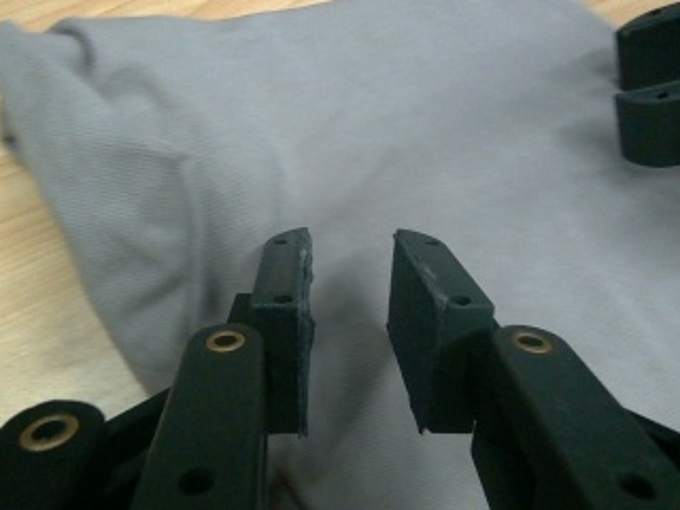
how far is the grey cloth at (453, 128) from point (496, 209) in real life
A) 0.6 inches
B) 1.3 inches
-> B
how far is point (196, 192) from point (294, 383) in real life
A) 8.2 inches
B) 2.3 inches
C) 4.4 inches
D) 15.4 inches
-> B
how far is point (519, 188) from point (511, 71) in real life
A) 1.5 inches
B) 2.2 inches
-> B
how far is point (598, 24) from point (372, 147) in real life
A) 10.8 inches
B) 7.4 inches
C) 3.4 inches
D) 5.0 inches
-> D
